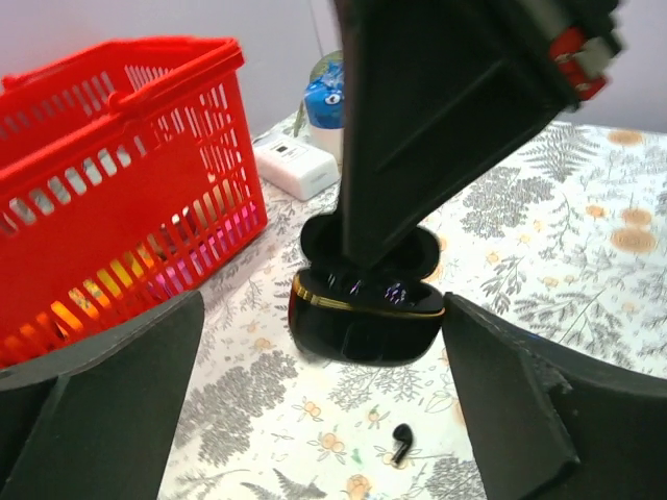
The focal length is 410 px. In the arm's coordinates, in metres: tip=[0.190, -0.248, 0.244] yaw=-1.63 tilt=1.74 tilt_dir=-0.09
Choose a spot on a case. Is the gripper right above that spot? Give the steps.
Case: pixel (365, 331)
Where the gripper would land: (321, 303)
Error right in the image ≈ 0.015 m
Error up in the image ≈ -0.017 m
Image right, in the arm's axes = (cos(yaw), sin(yaw)) = (cos(-1.63), sin(-1.63)) = (-0.059, -0.998)
Image up, in the arm's axes = (-sin(yaw), cos(yaw)) = (0.998, -0.059)
Move = error right × image right + error up × image up = 0.015 × (-0.059, -0.998) + (-0.017) × (0.998, -0.059) = (-0.018, -0.014) m
New position = tip + move = (0.190, -0.248) + (-0.018, -0.014) = (0.172, -0.262) m
Length of the move = √((-0.018)² + (-0.014)²) = 0.023 m
Lined up (within 0.02 m)? 0.023 ≥ 0.02, so no
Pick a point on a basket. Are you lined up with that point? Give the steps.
Basket: pixel (125, 177)
Where the gripper would land: (321, 303)
Error right in the image ≈ -0.197 m
Error up in the image ≈ 0.234 m
Image right, in the arm's axes = (cos(yaw), sin(yaw)) = (cos(-1.63), sin(-1.63)) = (-0.059, -0.998)
Image up, in the arm's axes = (-sin(yaw), cos(yaw)) = (0.998, -0.059)
Move = error right × image right + error up × image up = -0.197 × (-0.059, -0.998) + 0.234 × (0.998, -0.059) = (0.245, 0.183) m
New position = tip + move = (0.190, -0.248) + (0.245, 0.183) = (0.435, -0.065) m
Length of the move = √(0.245² + 0.183²) = 0.306 m
Lined up (within 0.02 m)? 0.306 ≥ 0.02, so no
